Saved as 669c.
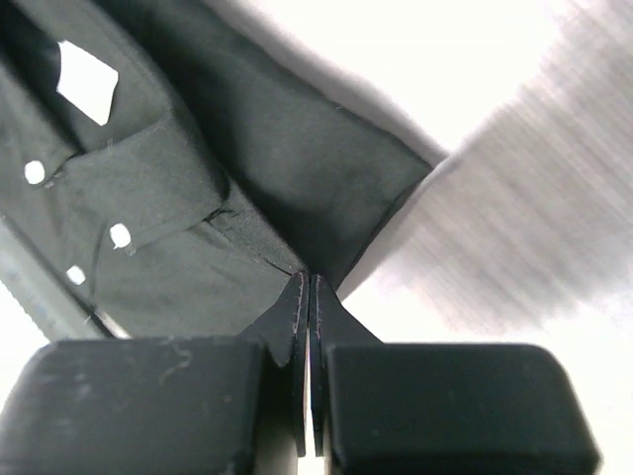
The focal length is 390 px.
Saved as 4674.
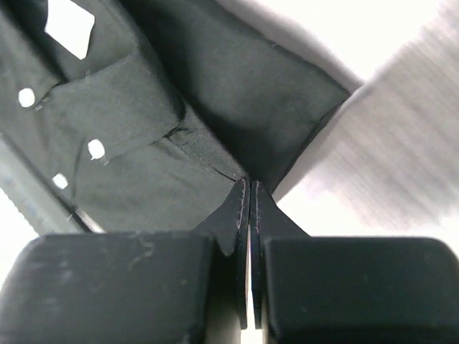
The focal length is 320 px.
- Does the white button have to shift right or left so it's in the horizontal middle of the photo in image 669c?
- Right
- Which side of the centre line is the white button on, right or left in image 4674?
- Left
